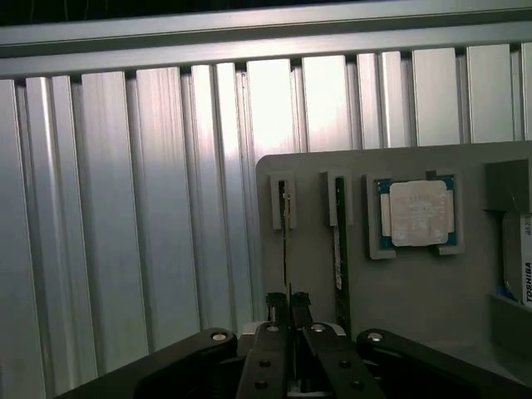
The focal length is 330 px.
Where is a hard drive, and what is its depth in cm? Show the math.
Position in the image: (524, 274)
Opposite edges: (517, 214), (517, 300)
Apparent size = 300 - 214 = 86 px
True size ~ 5.7 cm
Depth = focal length * true size / apparent size = 330 * 5.7 / 86 = 21.9 cm
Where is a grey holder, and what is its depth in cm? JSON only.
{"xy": [416, 291], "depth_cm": 23.0}
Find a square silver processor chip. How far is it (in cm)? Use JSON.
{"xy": [419, 213], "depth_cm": 21.6}
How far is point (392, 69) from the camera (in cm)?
23.4
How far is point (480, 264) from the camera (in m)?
0.230
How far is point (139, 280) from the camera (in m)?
0.235
